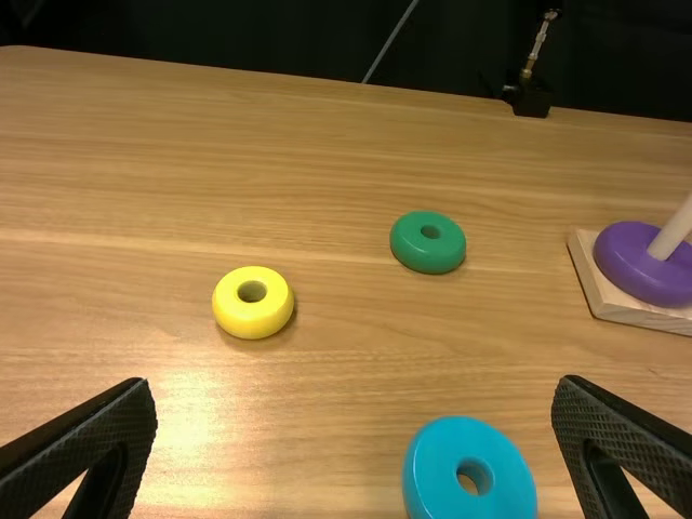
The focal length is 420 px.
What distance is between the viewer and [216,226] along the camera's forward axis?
323 mm

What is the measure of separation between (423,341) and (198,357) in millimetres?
135

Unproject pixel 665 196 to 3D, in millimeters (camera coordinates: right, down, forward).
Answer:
(338, -65, 448)

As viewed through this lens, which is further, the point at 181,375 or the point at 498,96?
the point at 498,96

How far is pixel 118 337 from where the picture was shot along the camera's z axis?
241 millimetres

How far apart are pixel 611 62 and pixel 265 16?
0.542m

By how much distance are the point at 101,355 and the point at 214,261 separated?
3.64 inches

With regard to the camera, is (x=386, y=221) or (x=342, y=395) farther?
(x=386, y=221)

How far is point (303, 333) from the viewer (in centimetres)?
26.0

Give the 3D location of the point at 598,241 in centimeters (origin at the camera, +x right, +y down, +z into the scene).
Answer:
(18.8, -1.2, 31.7)

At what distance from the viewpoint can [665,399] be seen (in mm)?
256

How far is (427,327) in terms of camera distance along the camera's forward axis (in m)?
0.275

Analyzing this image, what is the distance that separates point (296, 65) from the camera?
2.056ft

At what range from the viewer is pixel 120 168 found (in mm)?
364

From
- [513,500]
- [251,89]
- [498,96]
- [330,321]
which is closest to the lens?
[513,500]

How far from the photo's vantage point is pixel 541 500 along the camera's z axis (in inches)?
8.01

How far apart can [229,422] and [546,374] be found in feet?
0.617

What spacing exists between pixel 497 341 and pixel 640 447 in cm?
22.0

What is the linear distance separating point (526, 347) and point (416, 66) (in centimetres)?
50.8

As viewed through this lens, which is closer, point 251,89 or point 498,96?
point 251,89

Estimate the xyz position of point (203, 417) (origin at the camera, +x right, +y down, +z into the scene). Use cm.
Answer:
(-7.4, 8.1, 21.3)

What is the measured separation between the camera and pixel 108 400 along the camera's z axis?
7.3 cm

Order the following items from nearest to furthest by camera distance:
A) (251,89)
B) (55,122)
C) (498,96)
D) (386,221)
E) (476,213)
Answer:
(386,221) < (476,213) < (55,122) < (251,89) < (498,96)
